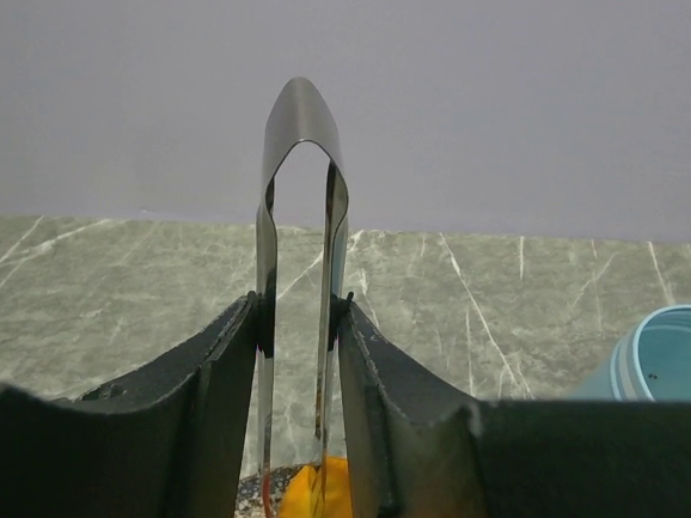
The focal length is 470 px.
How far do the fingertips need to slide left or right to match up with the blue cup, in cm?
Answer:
right 21.5 cm
